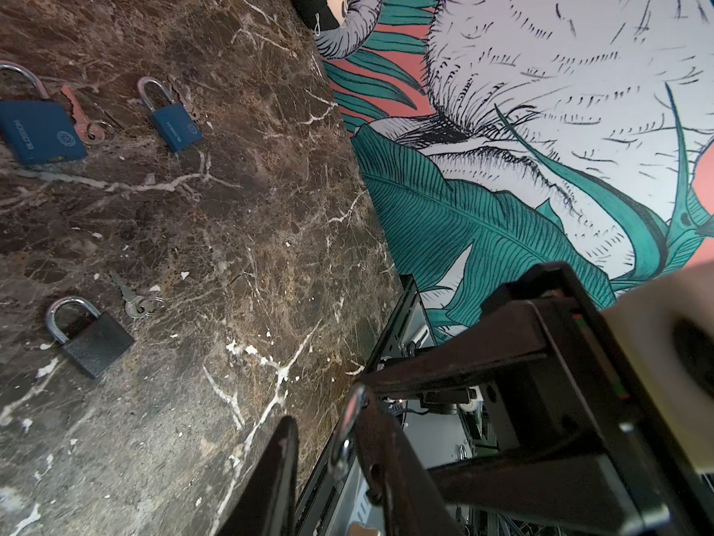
Query: Tell me the distance from the viewpoint to the spot at (487,213). No need to be exact.
Result: Depth: 663mm.
Query: Distance of the spot at (514,140) from the lens? No need to be exact.
Result: 593mm, roughly.
Query: Estimate how far from the lens the spot at (45,382) is. No need to be exact.
Result: I'd estimate 176mm.
Query: Kindly provide the distance between the spot at (514,140) and the spot at (507,482). No need to be exact.
Result: About 625mm apart.
Query: distance the spot at (574,281) and the spot at (487,213)
No need to be exact.
Result: Just about 572mm.
